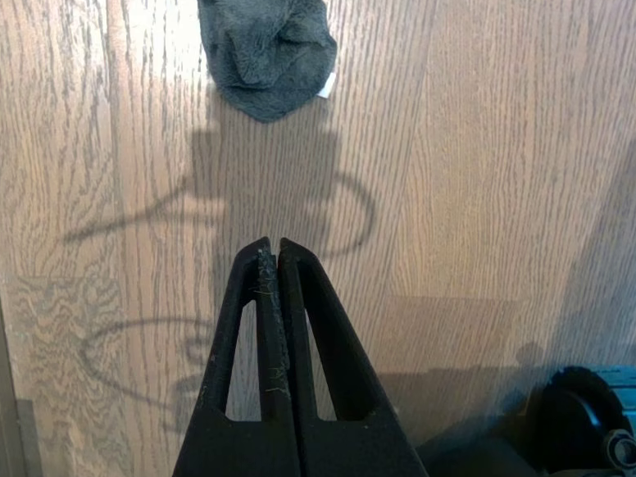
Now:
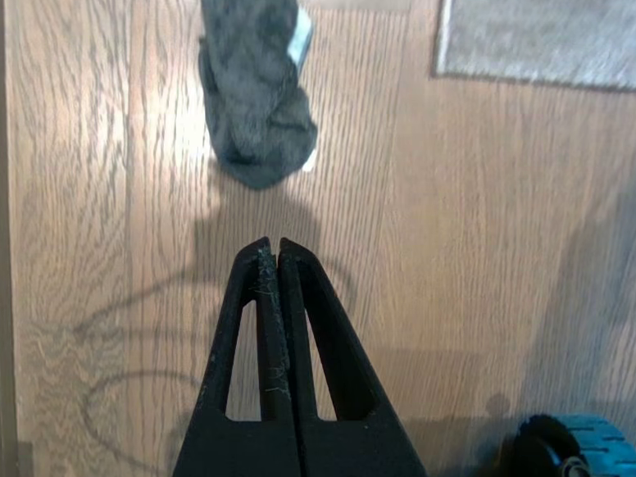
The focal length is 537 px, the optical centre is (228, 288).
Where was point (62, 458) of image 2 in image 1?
[64, 414]
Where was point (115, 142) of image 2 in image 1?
[95, 68]
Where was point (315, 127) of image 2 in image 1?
[335, 43]
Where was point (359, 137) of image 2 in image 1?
[387, 53]
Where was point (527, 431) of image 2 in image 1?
[560, 382]
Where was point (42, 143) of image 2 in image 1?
[7, 72]
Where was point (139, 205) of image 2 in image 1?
[128, 144]
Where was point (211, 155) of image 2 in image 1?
[209, 81]
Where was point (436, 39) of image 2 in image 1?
out of view
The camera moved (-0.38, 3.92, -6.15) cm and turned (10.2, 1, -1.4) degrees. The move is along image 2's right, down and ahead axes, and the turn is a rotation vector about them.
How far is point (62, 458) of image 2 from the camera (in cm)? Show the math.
In image 1: (64, 414)
Lens distortion: small
Corrected for the turn = (64, 414) rotated by (-10.2, -1, 1.4) degrees = (39, 517)
Parallax in y = 517 - 458 = 59 px
Pixels from centre = 517 - 288 = 229 px
Depth = (focal length * move down - pixels from centre * move ahead) / parallax = (537 * 3.92 - 229 * (-6.15)) / 59 = (2105.04 - (-1408.35)) / 59 = 3513.39 / 59 = 59.5 cm
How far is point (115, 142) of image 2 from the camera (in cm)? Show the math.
In image 1: (95, 68)
Lens distortion: small
Corrected for the turn = (95, 68) rotated by (-10.2, -1, 1.4) degrees = (97, 169)
Parallax in y = 169 - 142 = 27 px
Pixels from centre = 169 - 288 = -119 px
Depth = (focal length * move down - pixels from centre * move ahead) / parallax = (537 * 3.92 - (-119) * (-6.15)) / 27 = (2105.04 - 731.85) / 27 = 1373.19 / 27 = 50.9 cm
